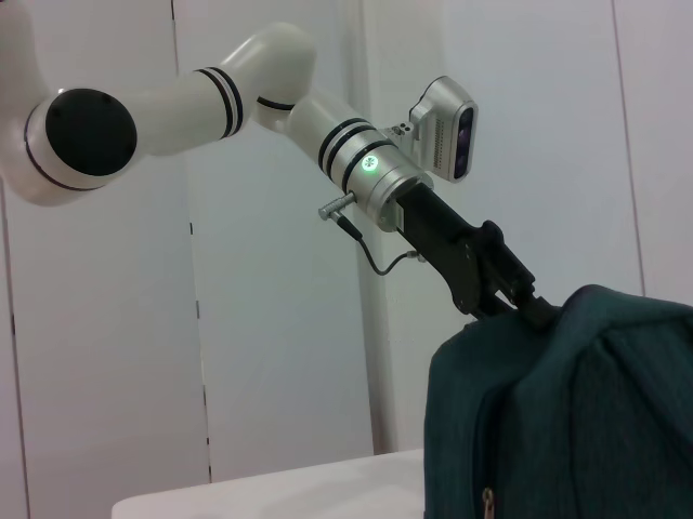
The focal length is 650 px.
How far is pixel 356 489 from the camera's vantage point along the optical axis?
0.69 meters

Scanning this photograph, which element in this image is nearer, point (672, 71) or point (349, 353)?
point (672, 71)

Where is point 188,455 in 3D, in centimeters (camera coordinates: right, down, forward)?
(-33.9, 40.1, 135.8)

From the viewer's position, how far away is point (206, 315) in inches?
53.22

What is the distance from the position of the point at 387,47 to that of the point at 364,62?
0.11 meters

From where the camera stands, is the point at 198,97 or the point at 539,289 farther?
the point at 539,289

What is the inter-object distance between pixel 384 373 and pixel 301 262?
0.28 meters

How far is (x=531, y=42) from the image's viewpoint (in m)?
0.82

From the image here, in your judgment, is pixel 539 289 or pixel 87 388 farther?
pixel 87 388

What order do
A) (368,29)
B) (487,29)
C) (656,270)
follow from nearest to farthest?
1. (656,270)
2. (487,29)
3. (368,29)

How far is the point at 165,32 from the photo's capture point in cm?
131.9

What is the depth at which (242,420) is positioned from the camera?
135.2cm

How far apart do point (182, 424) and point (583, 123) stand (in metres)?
1.00

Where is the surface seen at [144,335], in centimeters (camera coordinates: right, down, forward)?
(-43.1, 15.4, 135.7)

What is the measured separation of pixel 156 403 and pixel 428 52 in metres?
0.87

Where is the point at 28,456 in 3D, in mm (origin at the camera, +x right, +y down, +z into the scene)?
(-637, 384, 1297)

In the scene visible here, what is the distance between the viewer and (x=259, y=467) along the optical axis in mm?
1347

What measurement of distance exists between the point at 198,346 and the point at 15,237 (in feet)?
1.37

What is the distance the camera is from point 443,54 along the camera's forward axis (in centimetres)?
101.6

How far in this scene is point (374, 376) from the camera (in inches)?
53.56

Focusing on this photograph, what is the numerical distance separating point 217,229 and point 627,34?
2.908 feet

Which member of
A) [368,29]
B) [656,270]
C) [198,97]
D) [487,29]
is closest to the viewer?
[198,97]

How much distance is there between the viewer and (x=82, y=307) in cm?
133.5
